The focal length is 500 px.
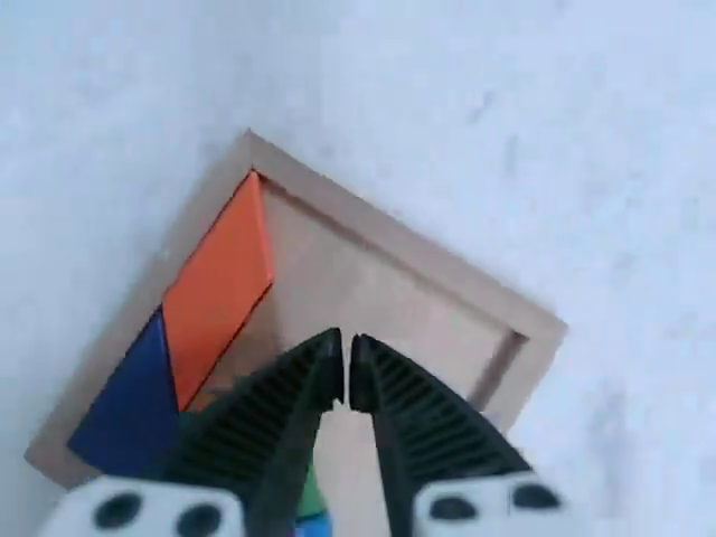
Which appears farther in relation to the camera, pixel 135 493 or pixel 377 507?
pixel 377 507

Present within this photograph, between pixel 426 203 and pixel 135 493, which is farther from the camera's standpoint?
pixel 426 203

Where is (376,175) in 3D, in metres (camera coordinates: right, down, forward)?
(0.002, -0.030, 0.163)

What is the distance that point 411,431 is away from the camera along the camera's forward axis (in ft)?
0.30

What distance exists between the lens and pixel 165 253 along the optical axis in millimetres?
159

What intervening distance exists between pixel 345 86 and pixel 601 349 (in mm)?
118

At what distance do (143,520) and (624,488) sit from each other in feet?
0.47

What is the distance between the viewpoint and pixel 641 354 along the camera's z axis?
160 millimetres

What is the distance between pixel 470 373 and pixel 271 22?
0.13 m

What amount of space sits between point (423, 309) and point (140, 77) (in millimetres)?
118

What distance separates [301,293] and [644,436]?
11.7 centimetres

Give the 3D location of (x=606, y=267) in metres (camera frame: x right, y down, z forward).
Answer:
(0.076, 0.000, 0.162)

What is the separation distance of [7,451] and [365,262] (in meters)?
0.13

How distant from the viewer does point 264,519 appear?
82 mm

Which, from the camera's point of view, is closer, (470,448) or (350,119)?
(470,448)

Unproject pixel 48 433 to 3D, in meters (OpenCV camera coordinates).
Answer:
(-0.098, 0.050, 0.155)

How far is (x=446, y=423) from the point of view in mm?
94

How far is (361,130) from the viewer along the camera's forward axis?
164 millimetres

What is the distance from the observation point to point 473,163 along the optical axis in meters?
0.16

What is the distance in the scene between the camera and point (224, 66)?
0.540 feet

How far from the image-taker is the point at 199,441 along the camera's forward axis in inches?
3.49
